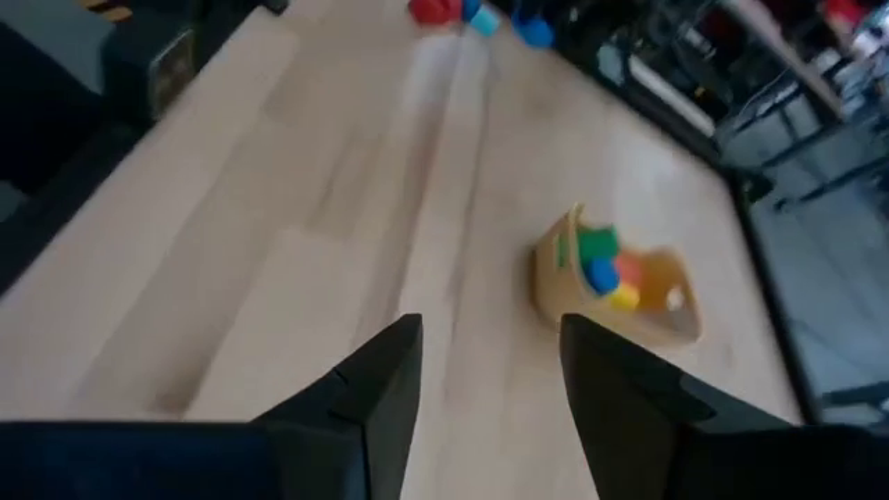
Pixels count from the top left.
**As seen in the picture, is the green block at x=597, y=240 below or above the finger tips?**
Above

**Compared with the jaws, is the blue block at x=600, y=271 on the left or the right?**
Right

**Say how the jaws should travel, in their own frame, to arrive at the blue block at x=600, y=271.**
Right by 10.8 centimetres, down by 8.2 centimetres and forward by 22.6 centimetres

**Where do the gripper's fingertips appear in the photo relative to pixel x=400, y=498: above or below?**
Above

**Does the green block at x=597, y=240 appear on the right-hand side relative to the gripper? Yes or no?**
Yes

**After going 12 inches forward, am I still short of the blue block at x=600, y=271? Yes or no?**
No

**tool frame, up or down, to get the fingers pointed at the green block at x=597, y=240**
Down

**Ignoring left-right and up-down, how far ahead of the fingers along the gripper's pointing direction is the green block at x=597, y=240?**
Roughly 27.7 centimetres

